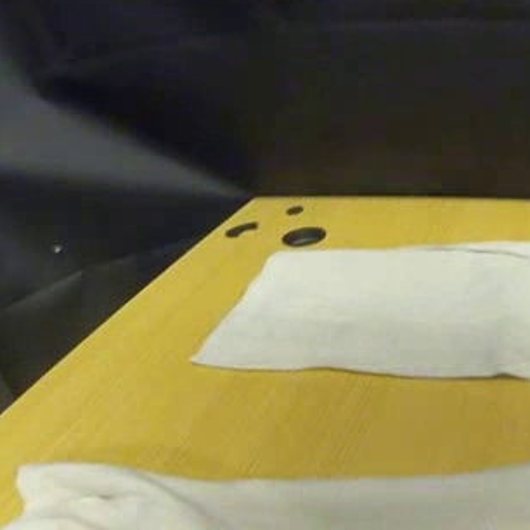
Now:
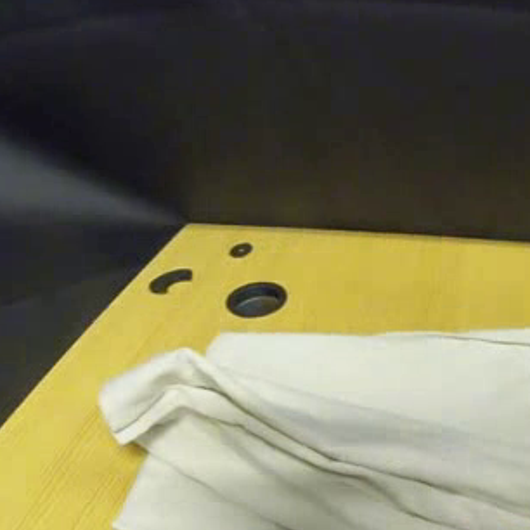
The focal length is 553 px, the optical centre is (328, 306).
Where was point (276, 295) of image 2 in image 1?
[317, 234]
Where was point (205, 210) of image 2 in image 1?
[268, 185]
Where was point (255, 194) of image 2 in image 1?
[305, 171]
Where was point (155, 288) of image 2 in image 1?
[224, 236]
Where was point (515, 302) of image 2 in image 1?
[493, 232]
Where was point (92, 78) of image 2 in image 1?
[185, 83]
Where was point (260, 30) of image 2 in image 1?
[299, 47]
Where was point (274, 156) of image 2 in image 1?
[316, 137]
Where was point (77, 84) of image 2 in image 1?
[173, 87]
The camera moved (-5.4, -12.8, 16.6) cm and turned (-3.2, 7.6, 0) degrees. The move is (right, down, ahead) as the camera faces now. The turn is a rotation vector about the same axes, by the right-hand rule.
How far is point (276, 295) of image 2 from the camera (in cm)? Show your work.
In image 1: (317, 234)
Lens distortion: too large to triangulate
Depth: about 49.4 cm
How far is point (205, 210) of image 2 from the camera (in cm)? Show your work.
In image 1: (268, 185)
Lens distortion: too large to triangulate
Depth: about 58.6 cm
